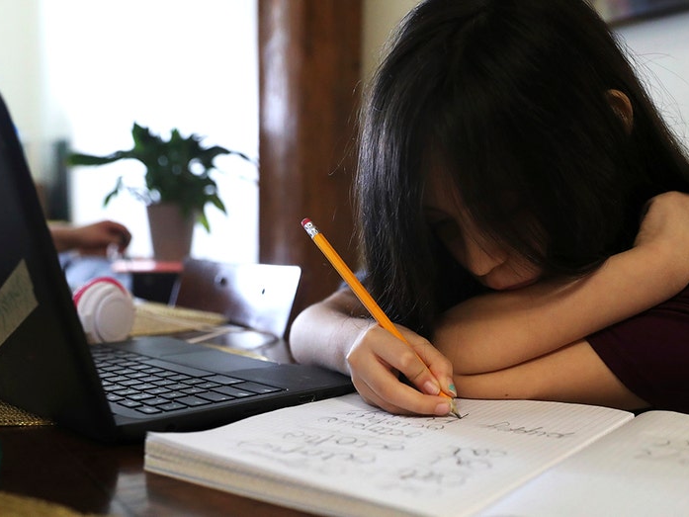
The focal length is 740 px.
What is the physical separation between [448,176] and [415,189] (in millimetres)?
28

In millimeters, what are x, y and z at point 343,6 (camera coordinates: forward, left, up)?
(1964, 2, 668)

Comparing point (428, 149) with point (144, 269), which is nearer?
point (428, 149)

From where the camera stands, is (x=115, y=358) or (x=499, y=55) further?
(x=115, y=358)

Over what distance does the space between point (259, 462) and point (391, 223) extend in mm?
280

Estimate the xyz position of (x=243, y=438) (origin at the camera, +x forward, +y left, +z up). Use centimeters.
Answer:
(43, 6, -10)

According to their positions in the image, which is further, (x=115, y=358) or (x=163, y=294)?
(x=163, y=294)

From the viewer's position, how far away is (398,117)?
569mm

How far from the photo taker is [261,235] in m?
2.13

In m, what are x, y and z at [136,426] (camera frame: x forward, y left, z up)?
(0.46, 0.13, -0.10)

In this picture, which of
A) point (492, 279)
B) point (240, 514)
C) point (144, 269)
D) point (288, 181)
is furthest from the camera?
point (144, 269)

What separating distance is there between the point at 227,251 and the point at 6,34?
2883 millimetres

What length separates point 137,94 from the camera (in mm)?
3561

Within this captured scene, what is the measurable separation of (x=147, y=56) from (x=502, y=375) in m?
3.16

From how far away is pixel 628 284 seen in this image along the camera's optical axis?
57 cm

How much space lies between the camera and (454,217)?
590 mm

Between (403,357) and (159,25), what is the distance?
304 cm

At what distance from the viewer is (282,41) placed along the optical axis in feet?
6.50

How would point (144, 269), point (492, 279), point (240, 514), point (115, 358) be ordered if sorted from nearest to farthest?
point (240, 514), point (492, 279), point (115, 358), point (144, 269)

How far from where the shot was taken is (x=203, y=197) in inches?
99.7

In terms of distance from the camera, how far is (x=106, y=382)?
2.01 feet

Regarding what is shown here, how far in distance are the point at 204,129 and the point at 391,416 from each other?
2601 mm

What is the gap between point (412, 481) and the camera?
0.36 m
